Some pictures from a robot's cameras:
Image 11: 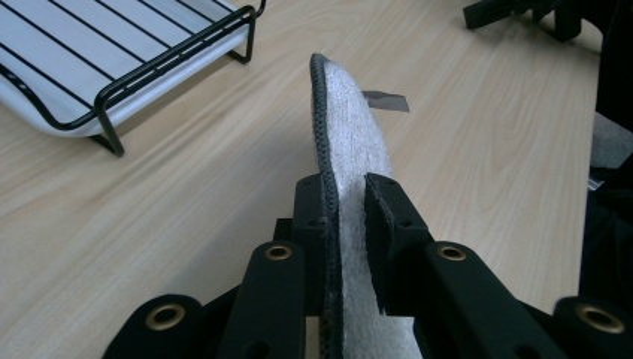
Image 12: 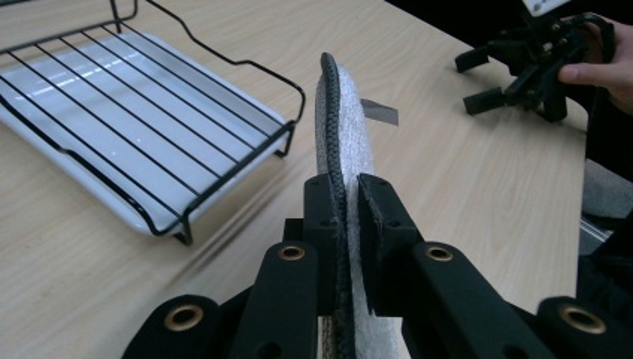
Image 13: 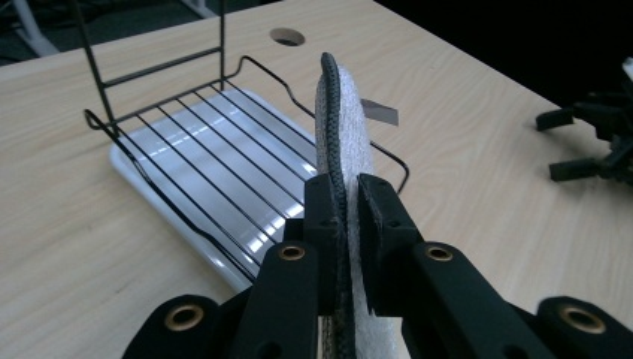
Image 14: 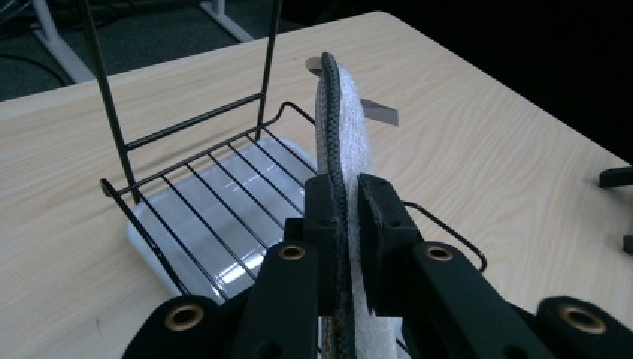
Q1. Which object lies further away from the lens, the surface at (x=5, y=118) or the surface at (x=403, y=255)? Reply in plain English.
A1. The surface at (x=5, y=118) sits farther back.

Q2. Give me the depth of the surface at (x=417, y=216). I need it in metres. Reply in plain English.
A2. It's roughly 0.288m from the lens.

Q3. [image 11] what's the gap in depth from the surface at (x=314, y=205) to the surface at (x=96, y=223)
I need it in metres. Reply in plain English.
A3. The surface at (x=96, y=223) is farther by 0.063m.

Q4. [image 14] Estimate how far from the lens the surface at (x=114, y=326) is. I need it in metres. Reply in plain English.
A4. 0.180m from the camera.

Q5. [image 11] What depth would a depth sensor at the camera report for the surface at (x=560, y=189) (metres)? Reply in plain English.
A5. About 0.240m from the camera.

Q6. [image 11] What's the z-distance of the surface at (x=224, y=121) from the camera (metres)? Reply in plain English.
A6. Looks like 0.198m.

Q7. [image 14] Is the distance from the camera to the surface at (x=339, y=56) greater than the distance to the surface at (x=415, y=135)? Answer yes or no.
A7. yes

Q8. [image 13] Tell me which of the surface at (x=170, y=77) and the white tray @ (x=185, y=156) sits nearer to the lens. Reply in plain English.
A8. Going with the white tray @ (x=185, y=156).

